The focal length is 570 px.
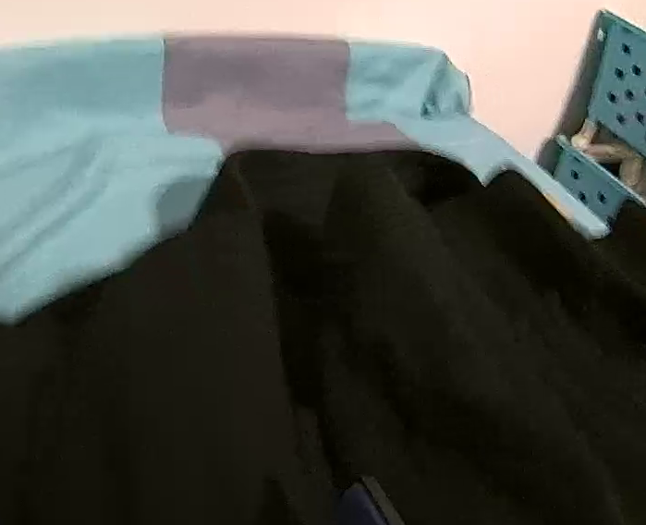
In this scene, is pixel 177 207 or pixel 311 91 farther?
pixel 311 91

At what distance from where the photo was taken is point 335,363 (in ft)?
0.565

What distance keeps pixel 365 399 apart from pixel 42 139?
0.853 feet

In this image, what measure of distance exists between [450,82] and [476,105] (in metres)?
0.101

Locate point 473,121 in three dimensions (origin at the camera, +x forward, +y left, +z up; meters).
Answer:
(0.525, -0.149, 0.134)

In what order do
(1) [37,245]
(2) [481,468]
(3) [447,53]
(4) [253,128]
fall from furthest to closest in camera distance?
(3) [447,53] > (4) [253,128] > (1) [37,245] > (2) [481,468]

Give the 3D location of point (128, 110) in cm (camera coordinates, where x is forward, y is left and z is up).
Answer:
(35.8, 12.4, 10.5)

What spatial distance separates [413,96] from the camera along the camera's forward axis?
1.718ft

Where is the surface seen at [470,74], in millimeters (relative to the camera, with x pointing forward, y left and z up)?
(596, -172, 206)

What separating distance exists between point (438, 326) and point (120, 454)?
99 mm

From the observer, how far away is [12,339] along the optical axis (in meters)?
0.168

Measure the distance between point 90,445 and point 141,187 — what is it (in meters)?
0.175

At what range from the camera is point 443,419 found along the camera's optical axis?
156 millimetres

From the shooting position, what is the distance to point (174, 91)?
14.92 inches

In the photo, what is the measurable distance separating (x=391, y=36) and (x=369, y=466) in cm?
43.6

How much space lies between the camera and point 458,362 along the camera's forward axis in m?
0.163

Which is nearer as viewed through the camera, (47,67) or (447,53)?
(47,67)

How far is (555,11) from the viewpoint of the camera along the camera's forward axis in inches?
24.59

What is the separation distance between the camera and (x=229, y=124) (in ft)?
1.318

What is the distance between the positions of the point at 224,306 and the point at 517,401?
0.315 feet

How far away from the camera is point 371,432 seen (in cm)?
15.6

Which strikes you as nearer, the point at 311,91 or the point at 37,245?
the point at 37,245

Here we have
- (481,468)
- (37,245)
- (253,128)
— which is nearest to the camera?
(481,468)
